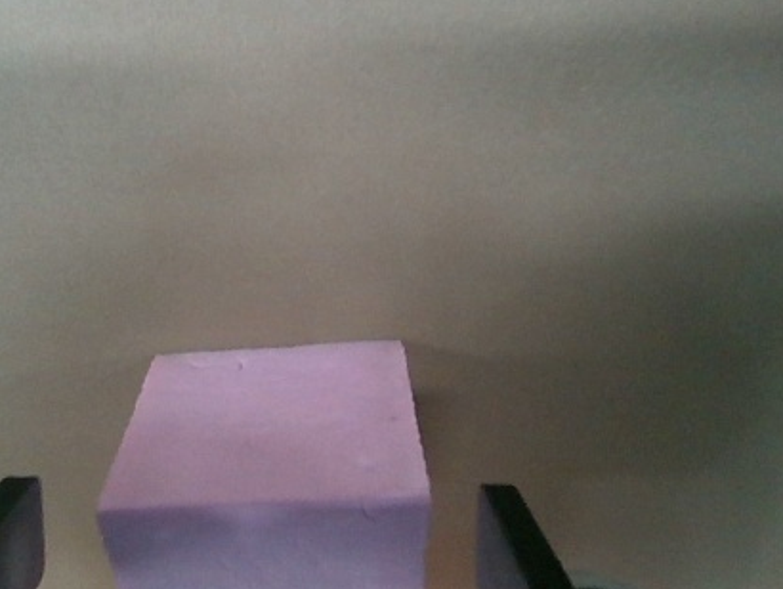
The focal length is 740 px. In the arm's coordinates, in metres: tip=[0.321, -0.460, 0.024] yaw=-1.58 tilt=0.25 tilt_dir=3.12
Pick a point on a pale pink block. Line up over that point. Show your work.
Pale pink block: at (264, 521)
Where the gripper would land: (261, 521)
Error right in the image: about 0.003 m
Error up in the image: about 0.020 m
Image right, in the arm's axes = (cos(yaw), sin(yaw)) = (cos(-1.58), sin(-1.58)) = (-0.009, -1.000)
Image up, in the arm's axes = (-sin(yaw), cos(yaw)) = (1.000, -0.009)
Move = error right * image right + error up * image up = 0.003 * (-0.009, -1.000) + 0.020 * (1.000, -0.009) = (0.020, -0.003) m
New position = tip + move = (0.321, -0.460) + (0.020, -0.003) = (0.341, -0.463) m
Distance to move = sqrt(0.020^2 + (-0.003)^2) = 0.02022 m
Lined up before the move (within 0.02 m)? 0.02022 >= 0.02, so no
